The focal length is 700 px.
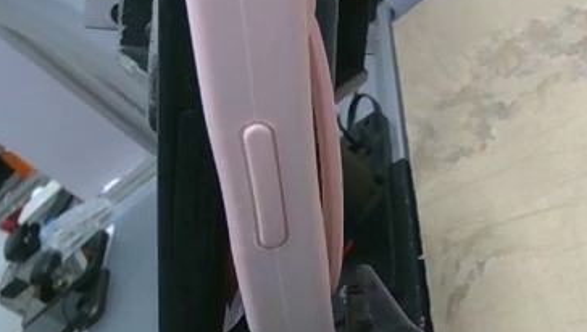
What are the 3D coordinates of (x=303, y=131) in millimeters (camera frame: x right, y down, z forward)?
(1, -4, 85)

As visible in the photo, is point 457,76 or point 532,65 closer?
point 532,65

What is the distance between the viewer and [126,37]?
0.596 feet

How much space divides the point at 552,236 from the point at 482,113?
0.140 m

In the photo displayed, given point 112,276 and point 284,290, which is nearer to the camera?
point 284,290

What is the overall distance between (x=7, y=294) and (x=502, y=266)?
3.632 ft

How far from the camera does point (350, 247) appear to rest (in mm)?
491

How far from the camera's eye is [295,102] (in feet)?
0.272

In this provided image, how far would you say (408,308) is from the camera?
419mm

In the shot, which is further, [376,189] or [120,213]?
[120,213]

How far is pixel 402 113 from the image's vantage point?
577 millimetres

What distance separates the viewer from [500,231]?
41.2cm

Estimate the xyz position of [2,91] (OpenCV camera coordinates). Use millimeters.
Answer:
(-408, -104, 1014)

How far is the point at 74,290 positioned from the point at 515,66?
55.7 centimetres

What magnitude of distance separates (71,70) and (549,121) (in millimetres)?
534

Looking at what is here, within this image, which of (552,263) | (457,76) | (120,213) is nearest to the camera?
(552,263)

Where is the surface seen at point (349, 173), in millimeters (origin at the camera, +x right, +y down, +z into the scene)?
(40, 6, 498)

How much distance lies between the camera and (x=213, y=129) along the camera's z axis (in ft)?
0.274

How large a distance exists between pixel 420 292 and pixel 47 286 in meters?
0.623

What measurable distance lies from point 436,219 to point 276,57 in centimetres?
39.7

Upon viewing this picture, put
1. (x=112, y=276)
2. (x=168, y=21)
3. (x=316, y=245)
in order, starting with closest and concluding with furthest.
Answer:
(x=316, y=245)
(x=168, y=21)
(x=112, y=276)

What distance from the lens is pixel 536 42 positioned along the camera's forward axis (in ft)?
1.651

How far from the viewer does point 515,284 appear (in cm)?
37.8
